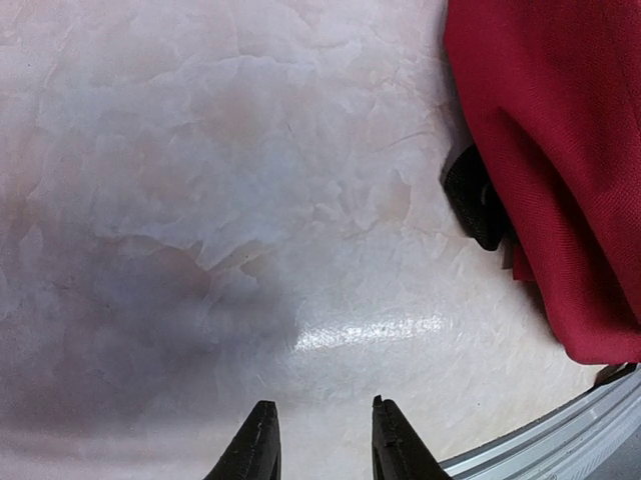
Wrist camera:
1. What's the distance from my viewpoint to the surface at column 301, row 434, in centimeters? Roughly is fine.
approximately 14 cm
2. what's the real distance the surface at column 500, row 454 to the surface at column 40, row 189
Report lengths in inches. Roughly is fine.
approximately 11 in
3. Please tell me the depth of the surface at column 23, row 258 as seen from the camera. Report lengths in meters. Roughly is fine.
approximately 0.10 m
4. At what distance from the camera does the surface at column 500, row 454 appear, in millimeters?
approximately 183 mm
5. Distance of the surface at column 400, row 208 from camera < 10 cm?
no
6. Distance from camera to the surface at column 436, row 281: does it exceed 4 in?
yes
